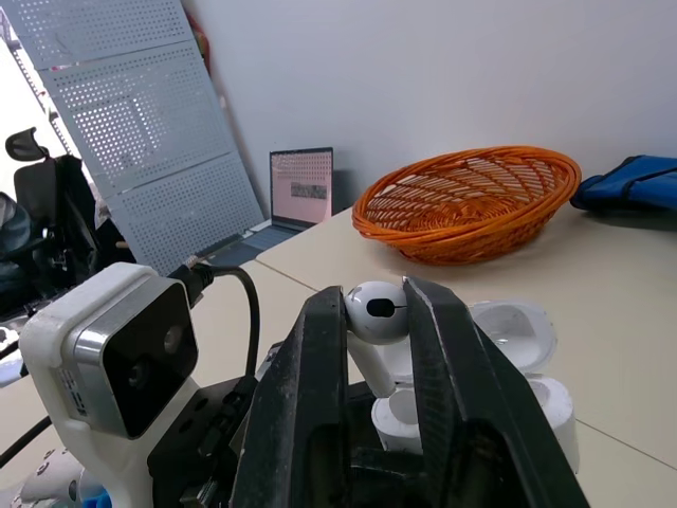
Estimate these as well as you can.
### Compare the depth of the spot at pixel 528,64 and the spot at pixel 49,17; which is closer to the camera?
The spot at pixel 528,64

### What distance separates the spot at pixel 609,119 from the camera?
563mm

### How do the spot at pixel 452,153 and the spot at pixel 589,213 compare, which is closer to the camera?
The spot at pixel 589,213

